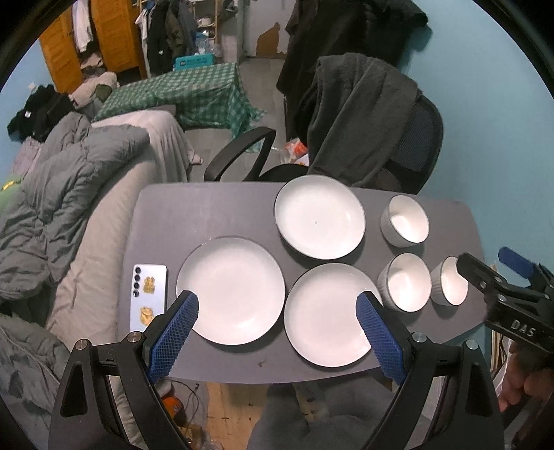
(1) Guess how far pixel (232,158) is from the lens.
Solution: Maybe 53.3 cm.
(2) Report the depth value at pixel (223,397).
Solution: The depth is 77.0 cm.
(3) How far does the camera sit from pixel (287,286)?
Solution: Roughly 34.4 cm.
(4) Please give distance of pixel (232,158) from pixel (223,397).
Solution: About 102.8 cm.
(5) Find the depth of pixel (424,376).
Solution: Pixel (424,376) sits about 4.7 cm away.
